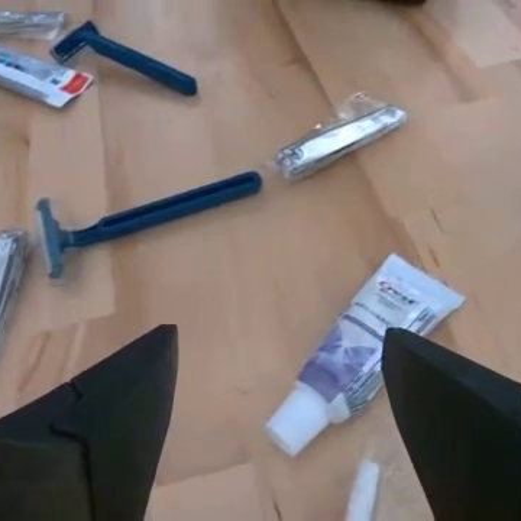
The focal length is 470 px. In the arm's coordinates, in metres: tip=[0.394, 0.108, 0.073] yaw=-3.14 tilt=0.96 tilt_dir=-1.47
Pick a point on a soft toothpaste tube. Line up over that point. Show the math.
Soft toothpaste tube: at (404, 301)
Where the gripper would land: (300, 421)
Offset right in the image ≈ 0.046 m
Offset up in the image ≈ 0.050 m
Image right, in the arm's axes = (cos(yaw), sin(yaw)) = (cos(-3.14), sin(-3.14)) = (-1.000, -0.002)
Image up, in the arm's axes = (-sin(yaw), cos(yaw)) = (0.002, -1.000)
Move = offset right × image right + offset up × image up = 0.046 × (-1.000, -0.002) + 0.050 × (0.002, -1.000) = (-0.046, -0.050) m
New position = tip + move = (0.394, 0.108) + (-0.046, -0.050) = (0.348, 0.058) m
Distance to move = √((-0.046)² + (-0.050)²) = 0.068 m
Lined up already (within 0.02 m)? 0.068 ≥ 0.02, so no
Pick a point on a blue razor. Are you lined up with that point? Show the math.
Blue razor: at (238, 187)
Where the gripper would land: (300, 421)
Offset right in the image ≈ -0.025 m
Offset up in the image ≈ 0.121 m
Image right, in the arm's axes = (cos(yaw), sin(yaw)) = (cos(-3.14), sin(-3.14)) = (-1.000, -0.002)
Image up, in the arm's axes = (-sin(yaw), cos(yaw)) = (0.002, -1.000)
Move = offset right × image right + offset up × image up = -0.025 × (-1.000, -0.002) + 0.121 × (0.002, -1.000) = (0.025, -0.121) m
New position = tip + move = (0.394, 0.108) + (0.025, -0.121) = (0.419, -0.013) m
Distance to move = √(0.025² + (-0.121)²) = 0.124 m
Lined up (within 0.02 m)? 0.124 ≥ 0.02, so no
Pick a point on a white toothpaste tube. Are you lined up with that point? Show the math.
White toothpaste tube: at (12, 70)
Where the gripper would land: (300, 421)
Offset right in the image ≈ -0.176 m
Offset up in the image ≈ 0.232 m
Image right, in the arm's axes = (cos(yaw), sin(yaw)) = (cos(-3.14), sin(-3.14)) = (-1.000, -0.002)
Image up, in the arm's axes = (-sin(yaw), cos(yaw)) = (0.002, -1.000)
Move = offset right × image right + offset up × image up = -0.176 × (-1.000, -0.002) + 0.232 × (0.002, -1.000) = (0.176, -0.232) m
New position = tip + move = (0.394, 0.108) + (0.176, -0.232) = (0.570, -0.124) m
Distance to move = √(0.176² + (-0.232)²) = 0.291 m
Lined up (within 0.02 m)? 0.291 ≥ 0.02, so no
